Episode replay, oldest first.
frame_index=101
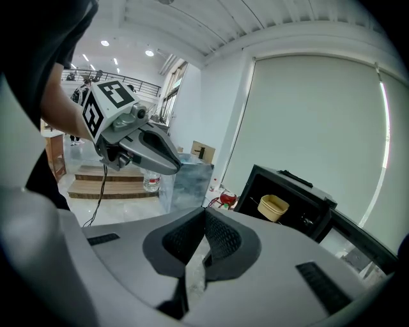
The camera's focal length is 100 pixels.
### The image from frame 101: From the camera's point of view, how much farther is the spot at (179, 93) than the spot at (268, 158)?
around 1.56 m

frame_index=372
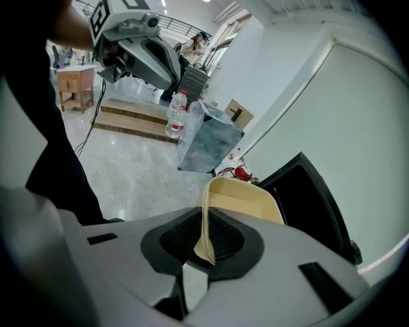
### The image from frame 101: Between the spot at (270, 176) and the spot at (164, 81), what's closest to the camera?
the spot at (270, 176)

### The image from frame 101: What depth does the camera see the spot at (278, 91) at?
around 0.84 m

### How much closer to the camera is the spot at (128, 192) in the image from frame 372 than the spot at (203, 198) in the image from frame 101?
0.60 m

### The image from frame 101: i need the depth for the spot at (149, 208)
around 1.22 m

